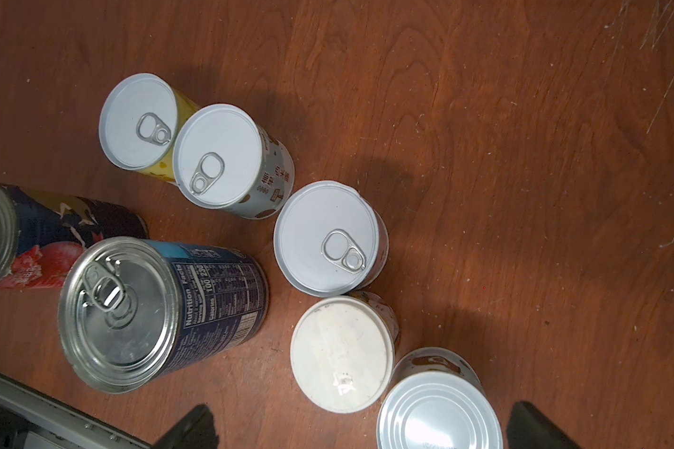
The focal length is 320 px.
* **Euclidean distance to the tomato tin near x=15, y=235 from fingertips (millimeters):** 268
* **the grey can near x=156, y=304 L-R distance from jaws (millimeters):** left 117
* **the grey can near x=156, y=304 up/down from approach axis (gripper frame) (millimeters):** down 28
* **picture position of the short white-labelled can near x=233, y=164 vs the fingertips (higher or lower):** higher
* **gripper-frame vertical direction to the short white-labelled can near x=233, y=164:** up
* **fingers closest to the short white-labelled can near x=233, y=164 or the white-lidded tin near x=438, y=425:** white-lidded tin
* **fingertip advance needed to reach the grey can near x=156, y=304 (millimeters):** 90
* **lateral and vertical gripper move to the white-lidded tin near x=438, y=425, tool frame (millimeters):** right 49 / down 94
